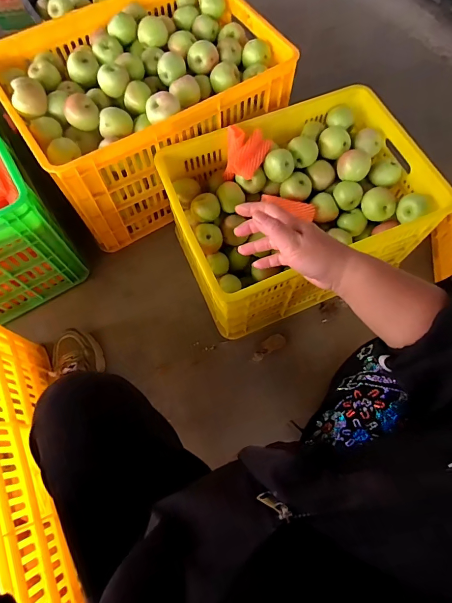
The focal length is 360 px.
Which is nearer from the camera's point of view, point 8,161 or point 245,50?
point 8,161

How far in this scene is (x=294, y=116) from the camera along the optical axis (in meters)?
0.806

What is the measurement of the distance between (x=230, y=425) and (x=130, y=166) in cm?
60.4

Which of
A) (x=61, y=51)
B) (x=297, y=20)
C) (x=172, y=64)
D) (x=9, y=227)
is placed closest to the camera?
(x=9, y=227)

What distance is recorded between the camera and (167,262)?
3.219 feet

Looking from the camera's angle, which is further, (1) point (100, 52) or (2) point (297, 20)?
(2) point (297, 20)

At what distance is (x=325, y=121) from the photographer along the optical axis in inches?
32.70

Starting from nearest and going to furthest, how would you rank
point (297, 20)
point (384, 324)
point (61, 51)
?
point (384, 324), point (61, 51), point (297, 20)

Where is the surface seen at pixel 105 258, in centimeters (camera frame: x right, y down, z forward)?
(-32.7, -11.9, 98.7)

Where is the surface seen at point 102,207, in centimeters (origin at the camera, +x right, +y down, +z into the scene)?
(-28.0, -21.6, 82.2)

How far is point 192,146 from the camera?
790 mm

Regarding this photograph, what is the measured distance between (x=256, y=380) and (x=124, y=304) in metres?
0.414

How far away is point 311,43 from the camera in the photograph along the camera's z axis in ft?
4.335

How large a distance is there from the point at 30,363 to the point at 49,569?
394 mm

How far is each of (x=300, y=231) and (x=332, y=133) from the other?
1.751 feet

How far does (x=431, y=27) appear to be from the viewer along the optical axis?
125.0cm

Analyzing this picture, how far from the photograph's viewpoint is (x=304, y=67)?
137.0cm

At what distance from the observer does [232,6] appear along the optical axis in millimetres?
847

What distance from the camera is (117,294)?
3.244 feet

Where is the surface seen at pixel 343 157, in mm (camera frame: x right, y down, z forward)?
(257, -316, 773)

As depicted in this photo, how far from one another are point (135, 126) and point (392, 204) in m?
0.574

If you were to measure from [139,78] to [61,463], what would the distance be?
2.566ft

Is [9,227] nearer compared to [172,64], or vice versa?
[9,227]
